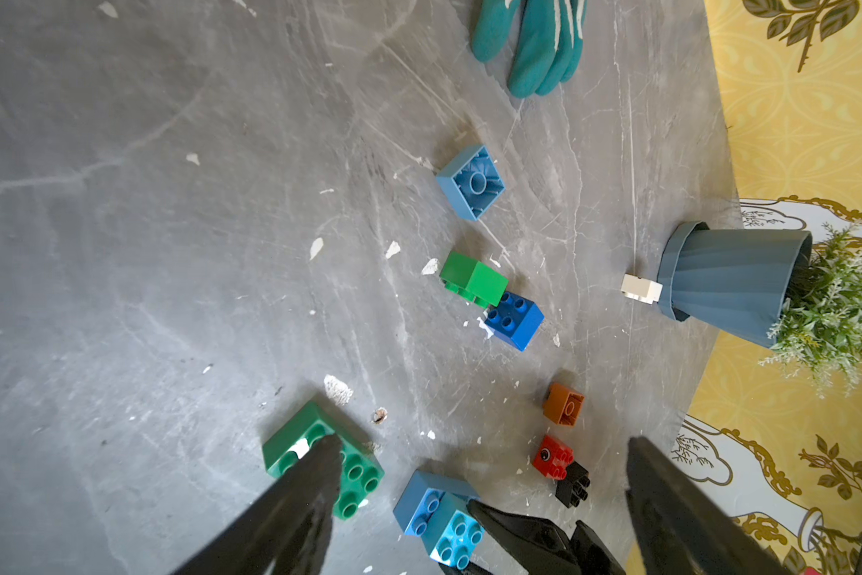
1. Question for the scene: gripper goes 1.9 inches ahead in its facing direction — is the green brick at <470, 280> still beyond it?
yep
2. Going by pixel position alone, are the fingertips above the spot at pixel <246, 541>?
Yep.
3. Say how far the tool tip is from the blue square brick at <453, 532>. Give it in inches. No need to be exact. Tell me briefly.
Looks like 7 inches.
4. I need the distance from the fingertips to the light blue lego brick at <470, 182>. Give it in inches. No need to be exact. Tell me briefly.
6 inches from the fingertips.
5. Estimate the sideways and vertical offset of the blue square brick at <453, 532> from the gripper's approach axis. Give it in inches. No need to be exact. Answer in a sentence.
The gripper should go 1 inch to the left and 6 inches down.
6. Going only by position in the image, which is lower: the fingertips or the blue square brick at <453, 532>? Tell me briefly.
In the image, the blue square brick at <453, 532> appears lower than the fingertips.
